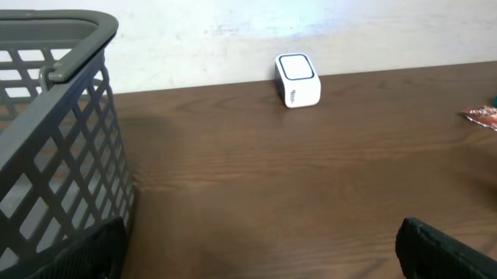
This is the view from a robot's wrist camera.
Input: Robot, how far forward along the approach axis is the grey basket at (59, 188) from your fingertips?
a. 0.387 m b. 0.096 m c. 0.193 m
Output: b
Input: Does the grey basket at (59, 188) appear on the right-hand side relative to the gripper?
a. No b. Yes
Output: a
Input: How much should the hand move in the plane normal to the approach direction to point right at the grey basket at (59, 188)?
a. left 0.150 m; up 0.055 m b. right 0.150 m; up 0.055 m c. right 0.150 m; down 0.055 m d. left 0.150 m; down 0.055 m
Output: d
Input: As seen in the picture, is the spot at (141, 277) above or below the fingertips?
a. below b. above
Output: a
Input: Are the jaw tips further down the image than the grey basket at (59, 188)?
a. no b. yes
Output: b
